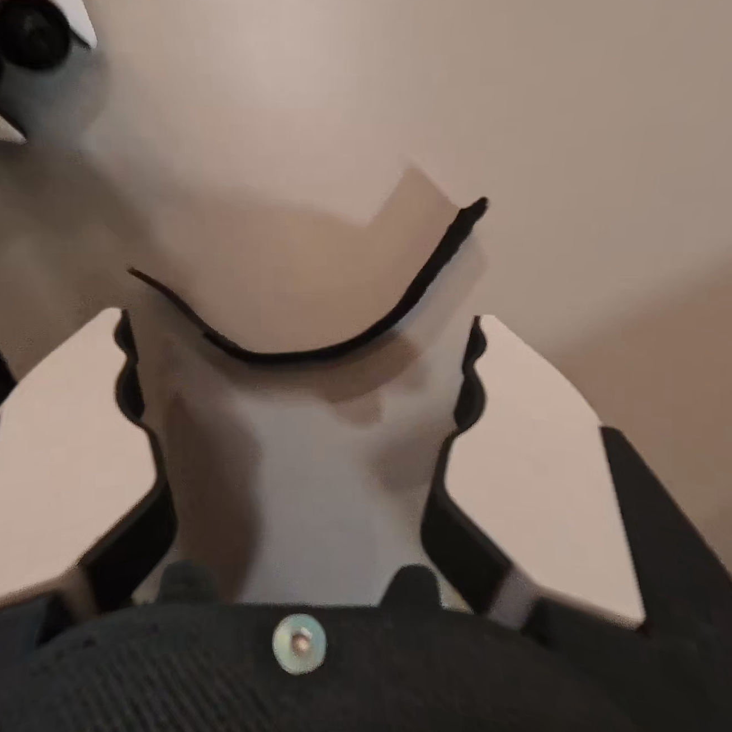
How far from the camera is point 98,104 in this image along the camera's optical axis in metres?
0.159

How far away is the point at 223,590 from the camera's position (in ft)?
0.540

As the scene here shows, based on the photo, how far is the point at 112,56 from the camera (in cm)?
15.9

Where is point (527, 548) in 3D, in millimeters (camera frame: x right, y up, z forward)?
(22, -26, 71)

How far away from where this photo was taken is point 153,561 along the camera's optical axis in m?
0.072

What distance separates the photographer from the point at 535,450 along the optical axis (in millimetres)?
88

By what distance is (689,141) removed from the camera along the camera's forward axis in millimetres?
171

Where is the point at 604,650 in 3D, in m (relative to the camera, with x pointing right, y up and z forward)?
(0.027, -0.034, 0.062)

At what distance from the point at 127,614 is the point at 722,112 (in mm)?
225

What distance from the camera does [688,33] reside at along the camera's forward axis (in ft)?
0.559

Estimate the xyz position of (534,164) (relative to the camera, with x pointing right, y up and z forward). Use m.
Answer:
(0.058, 0.074, 0.168)

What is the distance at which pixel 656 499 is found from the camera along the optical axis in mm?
82

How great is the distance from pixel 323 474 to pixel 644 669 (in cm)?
11.6

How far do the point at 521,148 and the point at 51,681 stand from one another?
0.617ft

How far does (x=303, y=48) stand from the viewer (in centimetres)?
16.3
